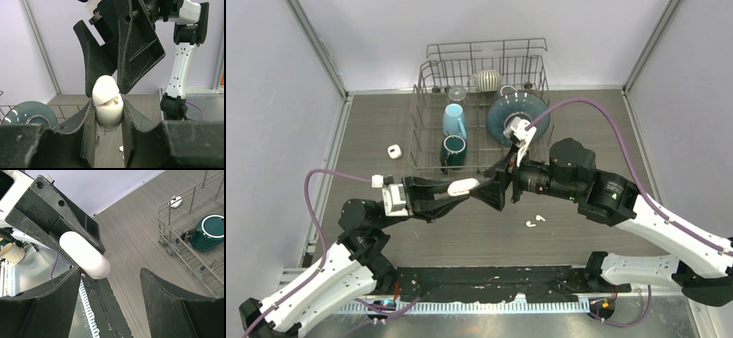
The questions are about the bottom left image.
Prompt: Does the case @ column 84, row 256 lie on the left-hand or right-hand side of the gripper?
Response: Left, that's it.

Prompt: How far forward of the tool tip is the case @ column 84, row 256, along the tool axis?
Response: Around 5 mm forward.

